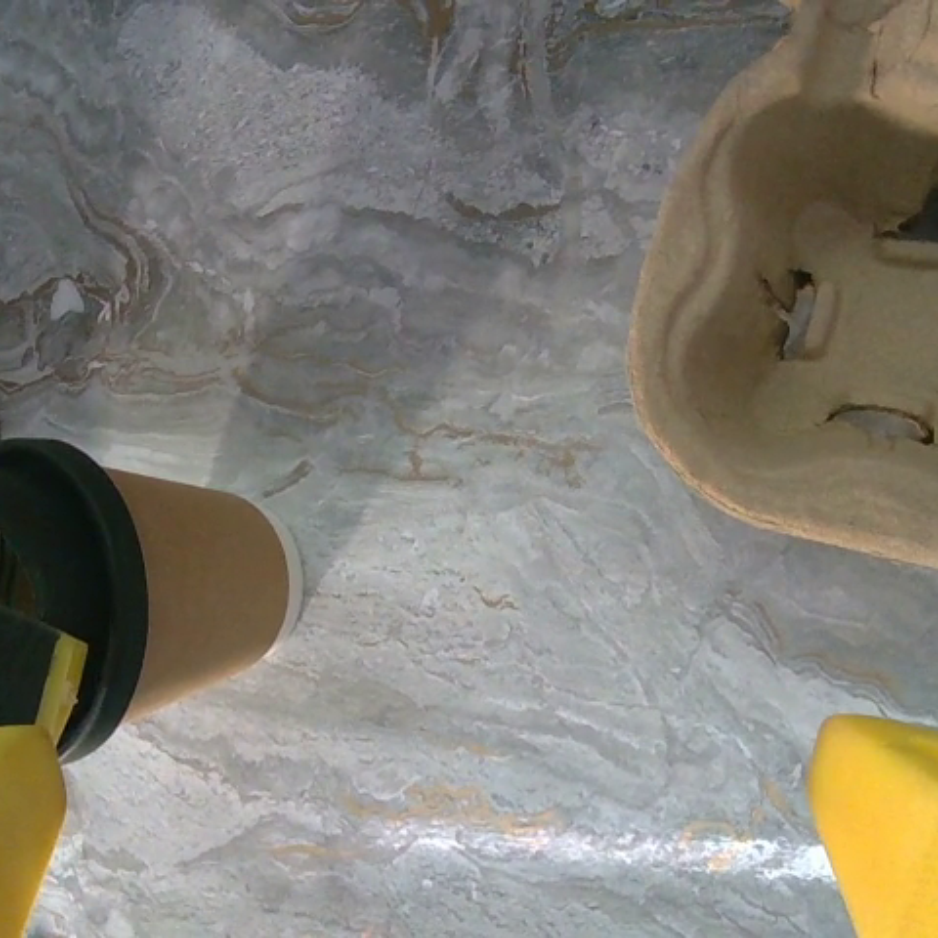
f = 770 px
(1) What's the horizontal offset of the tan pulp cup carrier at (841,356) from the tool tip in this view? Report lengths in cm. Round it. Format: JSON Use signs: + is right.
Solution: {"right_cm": 10}
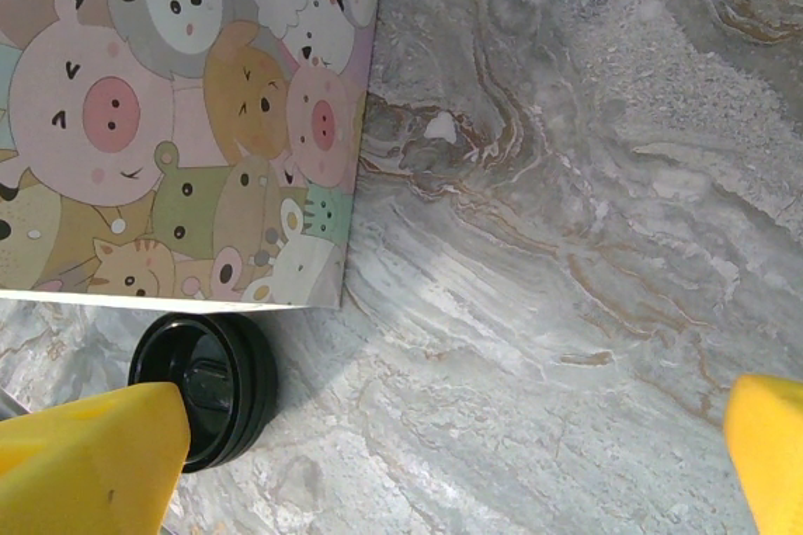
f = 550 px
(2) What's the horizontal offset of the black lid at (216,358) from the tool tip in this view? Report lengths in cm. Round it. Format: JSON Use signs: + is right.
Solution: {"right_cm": -14}
